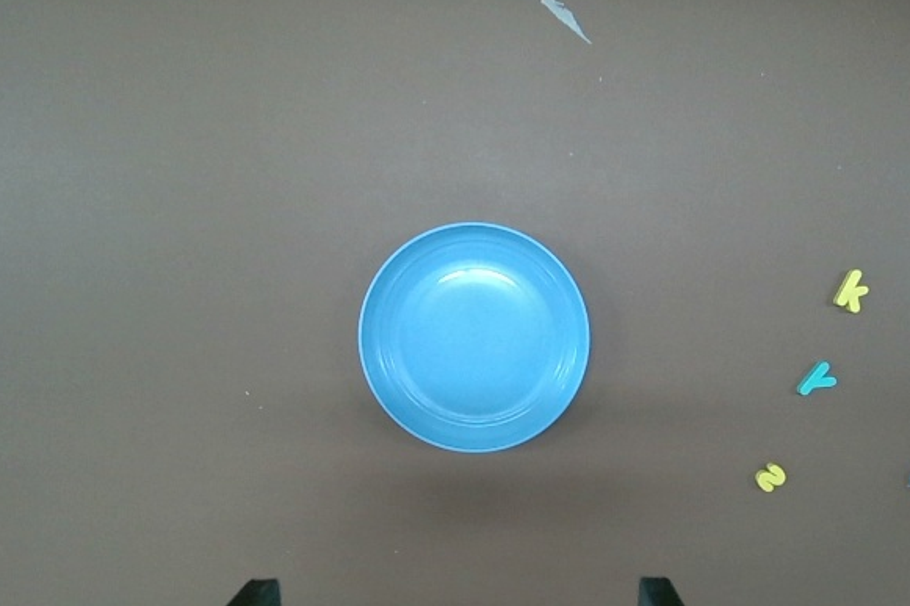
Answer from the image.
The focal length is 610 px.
1. Measured from the small paper scrap seen at (x=559, y=10), is the blue plate seen at (x=472, y=320) up or down in the camera frame?
down
2. Is the blue plate seen at (x=472, y=320) less broad than 400 millimeters?
yep
